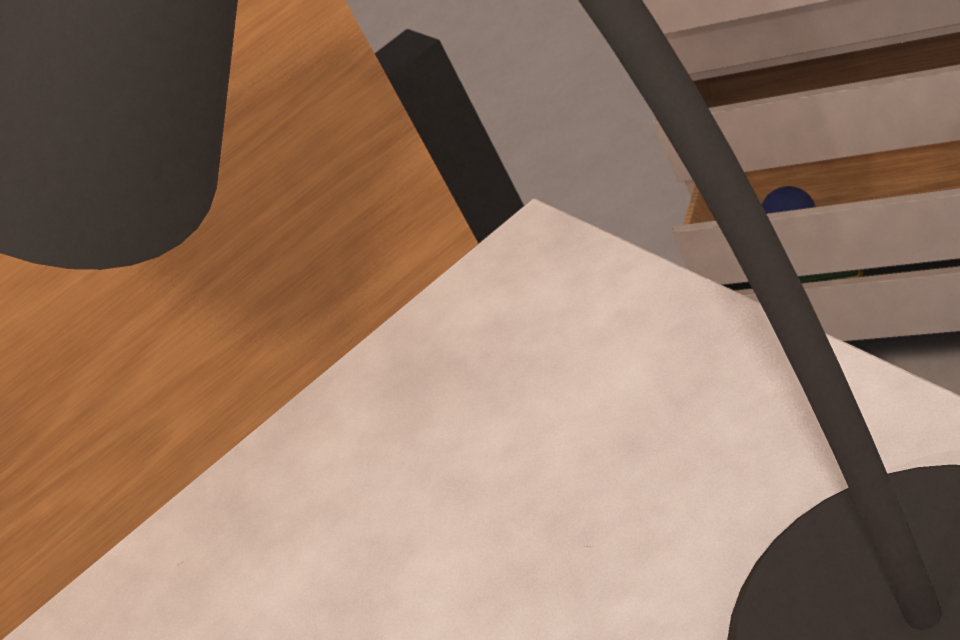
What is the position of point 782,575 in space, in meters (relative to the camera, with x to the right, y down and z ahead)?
(0.105, 0.089, 0.506)

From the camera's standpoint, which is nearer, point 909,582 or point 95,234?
point 95,234

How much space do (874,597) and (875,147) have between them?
3.983ft

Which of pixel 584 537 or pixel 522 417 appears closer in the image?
pixel 584 537

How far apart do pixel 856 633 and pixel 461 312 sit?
0.996 ft

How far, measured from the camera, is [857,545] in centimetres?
50.2

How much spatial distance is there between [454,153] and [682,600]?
1.33 meters

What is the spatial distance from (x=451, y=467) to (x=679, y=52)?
3.692 feet

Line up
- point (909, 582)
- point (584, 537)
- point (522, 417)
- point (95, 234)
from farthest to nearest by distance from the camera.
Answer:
point (522, 417) > point (584, 537) > point (909, 582) > point (95, 234)

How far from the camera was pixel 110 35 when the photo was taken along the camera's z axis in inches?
13.05

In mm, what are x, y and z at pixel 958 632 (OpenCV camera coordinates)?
(152, 99, 461)

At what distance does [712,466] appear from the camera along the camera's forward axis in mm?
582

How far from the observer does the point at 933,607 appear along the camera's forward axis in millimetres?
463

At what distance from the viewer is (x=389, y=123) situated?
34.69 inches

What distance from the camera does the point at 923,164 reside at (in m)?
1.75

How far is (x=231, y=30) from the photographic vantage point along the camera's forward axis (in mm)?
360

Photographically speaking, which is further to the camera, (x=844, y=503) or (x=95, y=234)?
(x=844, y=503)

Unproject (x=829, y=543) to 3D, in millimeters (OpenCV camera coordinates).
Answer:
(122, 78, 508)

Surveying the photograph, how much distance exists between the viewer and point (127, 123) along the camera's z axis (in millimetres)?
347

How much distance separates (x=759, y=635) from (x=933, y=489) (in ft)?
0.26

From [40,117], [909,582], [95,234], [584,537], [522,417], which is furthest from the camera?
[522,417]

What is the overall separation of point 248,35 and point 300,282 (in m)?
0.15

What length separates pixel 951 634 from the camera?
1.516 ft
